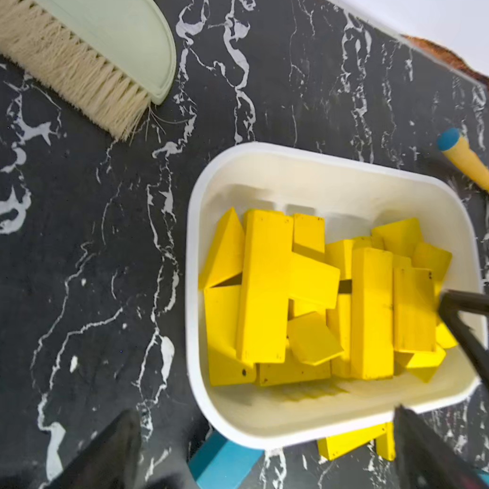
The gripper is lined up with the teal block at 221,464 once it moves 1.2 in to the left and 4.3 in down.
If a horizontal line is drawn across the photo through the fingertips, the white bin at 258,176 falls above it.
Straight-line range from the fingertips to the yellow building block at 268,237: 5.0 in.
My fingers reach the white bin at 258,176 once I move 0.3 in to the left, 1.2 in up and 6.1 in forward.
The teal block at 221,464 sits 7.6 in from the camera.
